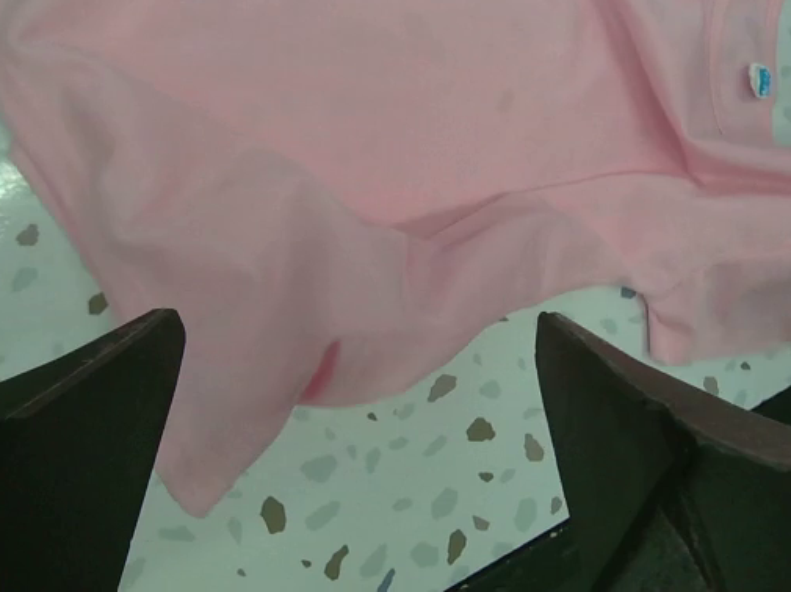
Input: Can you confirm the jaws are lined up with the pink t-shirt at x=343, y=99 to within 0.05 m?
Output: no
